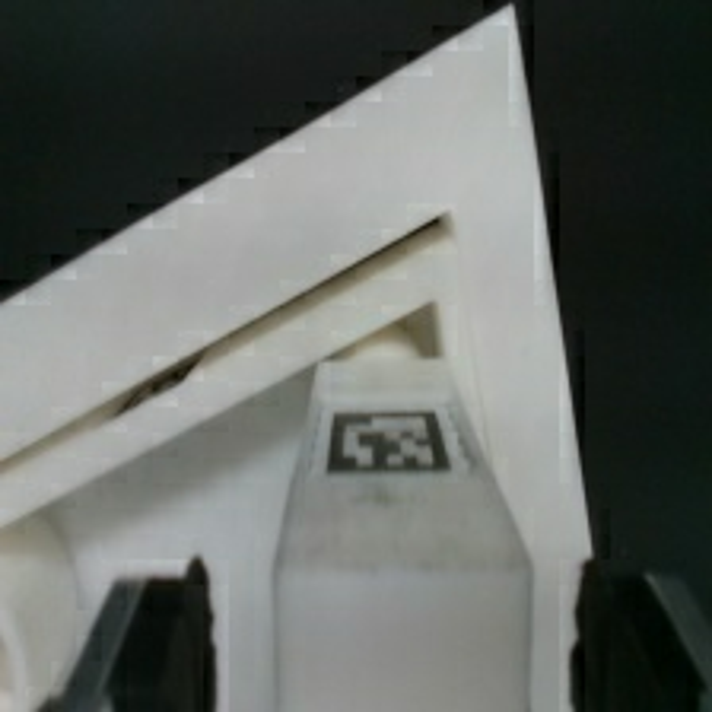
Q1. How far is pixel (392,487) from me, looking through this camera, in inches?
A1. The camera is 3.1 inches from pixel (392,487).

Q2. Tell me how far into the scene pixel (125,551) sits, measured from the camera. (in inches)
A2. Its depth is about 6.2 inches.

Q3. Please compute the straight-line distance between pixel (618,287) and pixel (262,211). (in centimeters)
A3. Roughly 10.1 centimeters.

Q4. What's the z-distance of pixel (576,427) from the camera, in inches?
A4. Roughly 5.9 inches.

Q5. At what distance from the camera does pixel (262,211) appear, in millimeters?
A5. It's 116 millimeters away.

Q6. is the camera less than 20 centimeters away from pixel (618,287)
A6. yep

